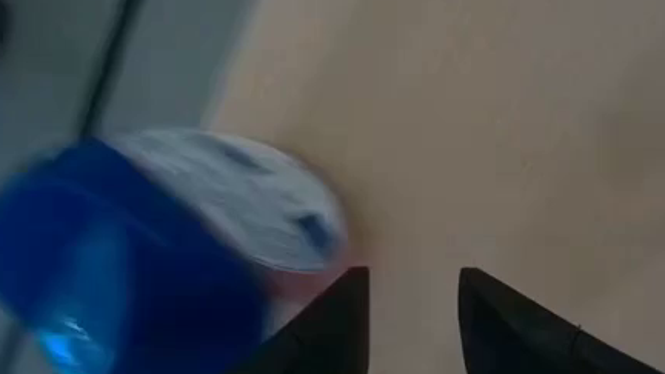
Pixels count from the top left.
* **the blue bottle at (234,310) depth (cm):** 11.2
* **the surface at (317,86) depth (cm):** 16.8
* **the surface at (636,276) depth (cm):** 13.3
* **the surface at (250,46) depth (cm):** 17.7
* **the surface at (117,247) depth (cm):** 10.1
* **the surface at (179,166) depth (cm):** 12.6
